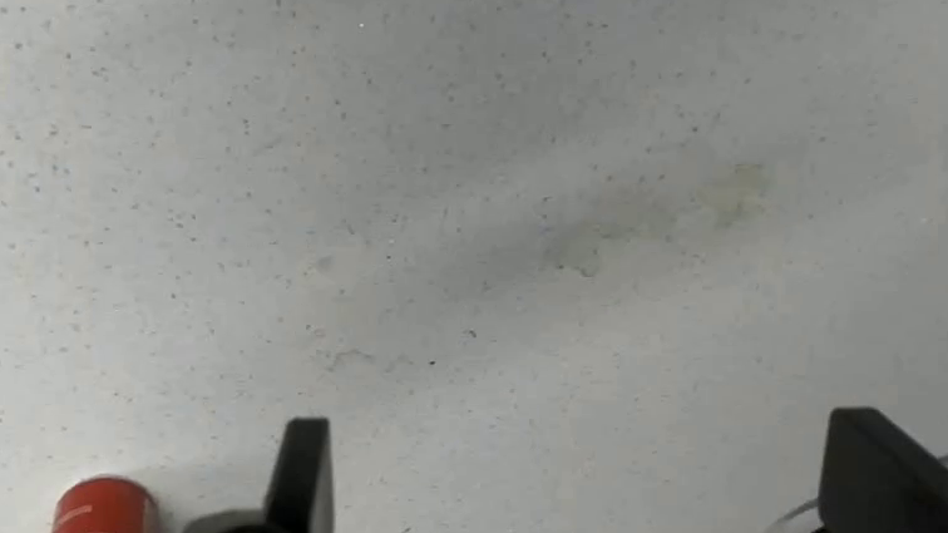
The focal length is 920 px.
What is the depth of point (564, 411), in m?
0.578
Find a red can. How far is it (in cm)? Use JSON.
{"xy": [103, 522], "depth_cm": 49.4}
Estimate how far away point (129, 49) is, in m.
0.417
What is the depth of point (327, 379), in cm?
52.9
